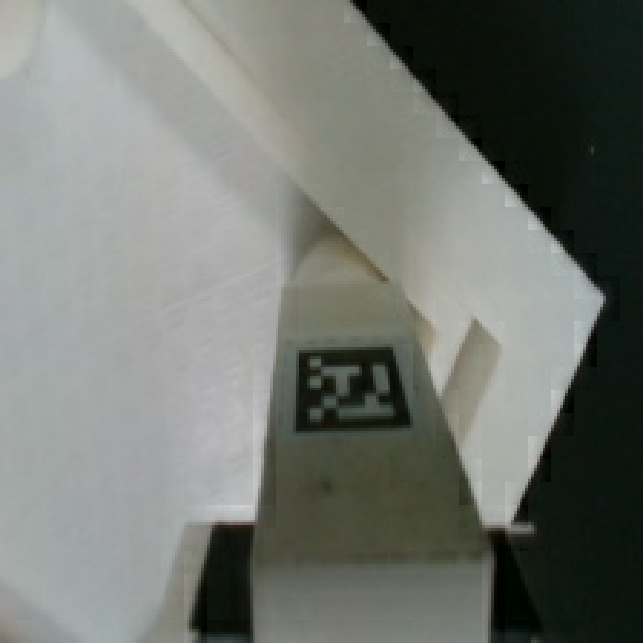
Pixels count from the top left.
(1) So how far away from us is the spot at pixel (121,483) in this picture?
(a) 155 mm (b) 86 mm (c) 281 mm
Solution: (a)
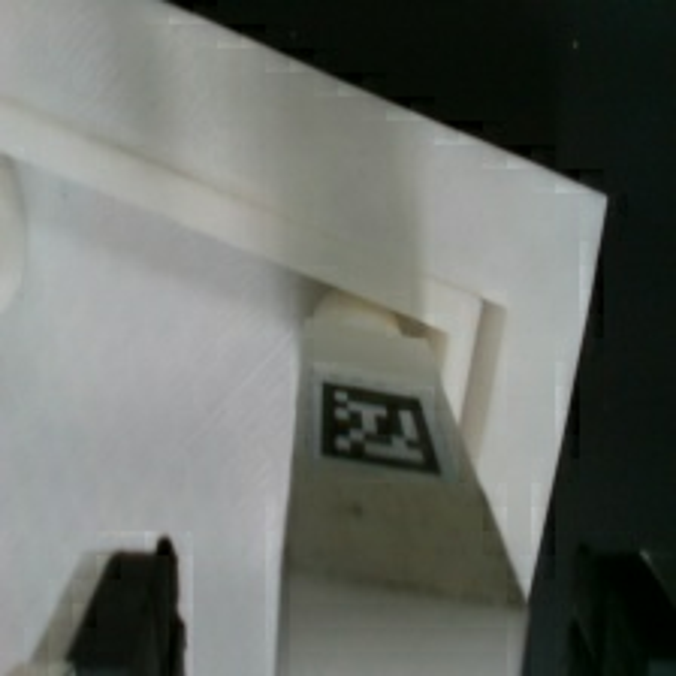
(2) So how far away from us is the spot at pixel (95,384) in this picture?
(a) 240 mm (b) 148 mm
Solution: (b)
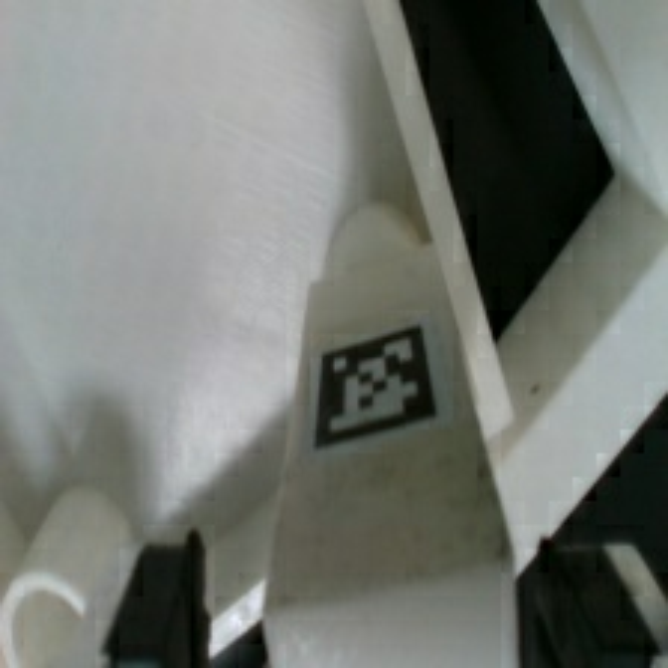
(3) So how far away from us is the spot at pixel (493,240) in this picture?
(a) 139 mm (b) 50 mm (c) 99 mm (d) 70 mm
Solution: (a)
